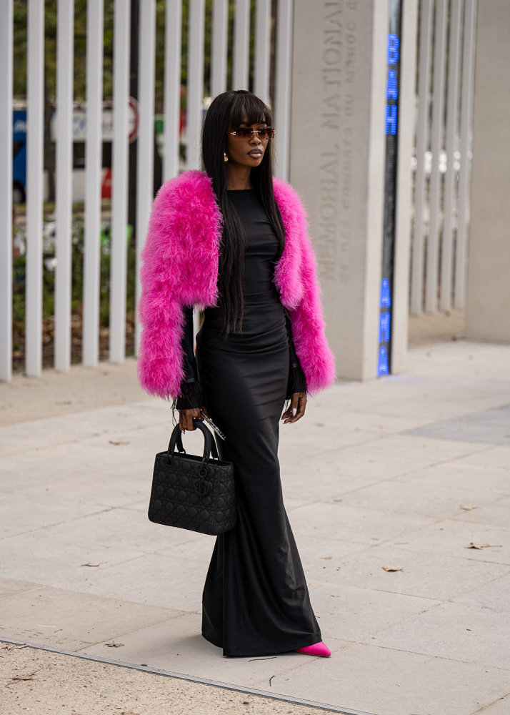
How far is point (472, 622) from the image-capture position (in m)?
4.80

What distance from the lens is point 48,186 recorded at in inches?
1403

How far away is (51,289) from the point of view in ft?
44.8

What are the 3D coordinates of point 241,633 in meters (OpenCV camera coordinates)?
(-0.05, 1.01, 4.33)

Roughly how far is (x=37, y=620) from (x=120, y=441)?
3790mm

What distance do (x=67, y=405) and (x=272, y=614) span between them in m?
6.05

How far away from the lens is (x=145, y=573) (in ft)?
17.9

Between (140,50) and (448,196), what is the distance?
7277 millimetres

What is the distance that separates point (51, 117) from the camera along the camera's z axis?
89.4ft

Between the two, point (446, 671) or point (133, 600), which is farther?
point (133, 600)

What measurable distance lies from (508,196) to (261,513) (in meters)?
11.2

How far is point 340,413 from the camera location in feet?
32.1

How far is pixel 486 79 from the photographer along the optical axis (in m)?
14.7

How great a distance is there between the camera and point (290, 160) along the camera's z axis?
38.2 feet

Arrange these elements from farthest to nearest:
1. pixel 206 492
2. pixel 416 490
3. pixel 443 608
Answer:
pixel 416 490 → pixel 443 608 → pixel 206 492

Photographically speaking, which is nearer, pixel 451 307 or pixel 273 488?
pixel 273 488

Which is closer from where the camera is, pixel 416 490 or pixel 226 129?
pixel 226 129

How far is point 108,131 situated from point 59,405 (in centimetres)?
2073

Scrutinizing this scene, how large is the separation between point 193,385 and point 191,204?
2.12 feet

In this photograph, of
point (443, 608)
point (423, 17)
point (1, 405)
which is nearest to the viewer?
point (443, 608)

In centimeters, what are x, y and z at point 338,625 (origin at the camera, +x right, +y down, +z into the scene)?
(33, 107, 475)

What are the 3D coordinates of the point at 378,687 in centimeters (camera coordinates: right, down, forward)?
(43, 114, 409)

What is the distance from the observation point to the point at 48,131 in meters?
27.6
